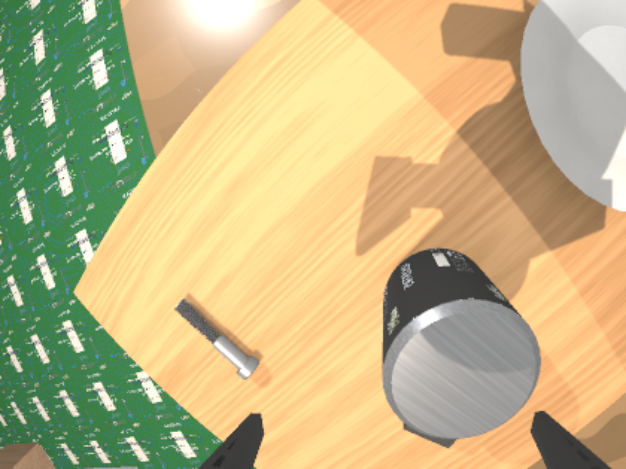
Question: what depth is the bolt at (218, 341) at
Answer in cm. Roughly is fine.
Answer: Its depth is about 28 cm.

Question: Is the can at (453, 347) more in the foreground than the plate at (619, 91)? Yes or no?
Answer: Yes

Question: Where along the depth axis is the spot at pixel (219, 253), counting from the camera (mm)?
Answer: Somewhere near 279 mm.

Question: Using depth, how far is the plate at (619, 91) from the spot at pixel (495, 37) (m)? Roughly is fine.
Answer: Roughly 0.10 m.

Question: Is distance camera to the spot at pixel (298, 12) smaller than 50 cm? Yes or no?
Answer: Yes

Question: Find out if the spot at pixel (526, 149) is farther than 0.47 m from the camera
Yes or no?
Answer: No

